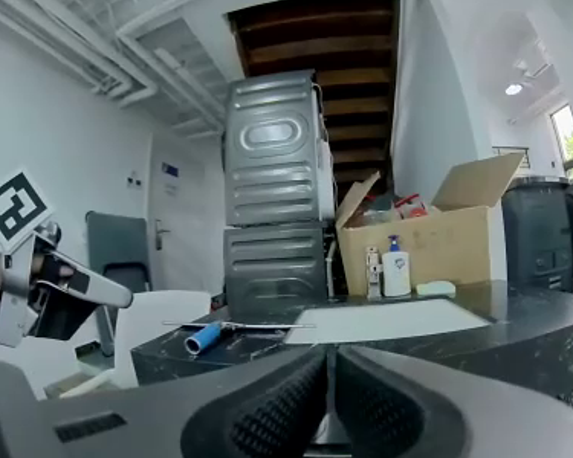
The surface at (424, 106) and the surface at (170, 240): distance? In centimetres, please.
307.9

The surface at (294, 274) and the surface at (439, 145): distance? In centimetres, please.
129.5

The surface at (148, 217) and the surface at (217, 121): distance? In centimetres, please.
143.2

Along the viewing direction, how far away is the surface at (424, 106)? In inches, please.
58.4

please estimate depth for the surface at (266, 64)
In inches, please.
69.9

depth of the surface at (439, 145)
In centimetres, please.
131.0

